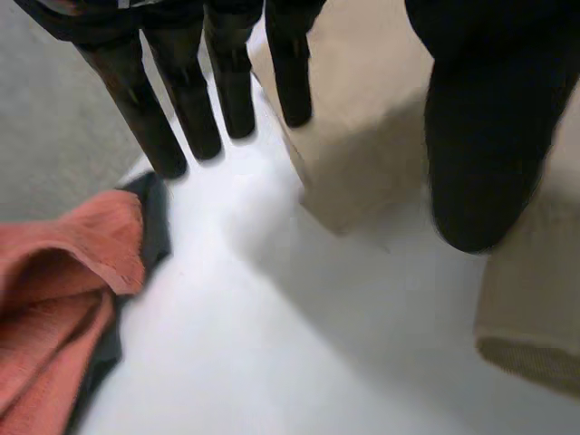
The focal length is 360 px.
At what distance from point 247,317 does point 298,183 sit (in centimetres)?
8.9

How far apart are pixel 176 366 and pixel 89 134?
46.5 cm

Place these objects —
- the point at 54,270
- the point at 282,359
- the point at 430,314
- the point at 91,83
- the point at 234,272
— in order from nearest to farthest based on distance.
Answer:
the point at 430,314, the point at 282,359, the point at 234,272, the point at 54,270, the point at 91,83

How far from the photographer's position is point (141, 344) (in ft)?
0.766

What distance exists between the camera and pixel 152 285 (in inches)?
10.66

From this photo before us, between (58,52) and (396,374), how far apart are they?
584mm

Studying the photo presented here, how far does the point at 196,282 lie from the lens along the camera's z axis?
0.773 feet

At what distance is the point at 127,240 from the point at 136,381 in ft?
0.407

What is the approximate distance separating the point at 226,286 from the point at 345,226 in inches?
3.23

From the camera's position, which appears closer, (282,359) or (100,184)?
(282,359)

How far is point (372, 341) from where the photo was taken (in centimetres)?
14.0

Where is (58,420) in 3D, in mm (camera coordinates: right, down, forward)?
(-143, 124, 217)

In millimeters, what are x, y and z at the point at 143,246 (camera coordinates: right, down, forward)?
(-124, 21, 298)

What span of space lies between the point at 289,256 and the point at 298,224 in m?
0.020

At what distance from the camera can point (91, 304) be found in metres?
0.268

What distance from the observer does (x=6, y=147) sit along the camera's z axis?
0.493 meters

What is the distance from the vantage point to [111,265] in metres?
0.242

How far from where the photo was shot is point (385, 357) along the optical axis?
0.134m

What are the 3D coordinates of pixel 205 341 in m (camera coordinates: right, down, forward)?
(-0.047, 0.067, 0.197)

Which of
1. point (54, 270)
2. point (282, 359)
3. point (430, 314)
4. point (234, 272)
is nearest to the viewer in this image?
point (430, 314)

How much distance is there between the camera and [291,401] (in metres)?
0.144

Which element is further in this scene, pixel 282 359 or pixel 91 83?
pixel 91 83

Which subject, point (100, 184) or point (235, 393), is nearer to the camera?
point (235, 393)
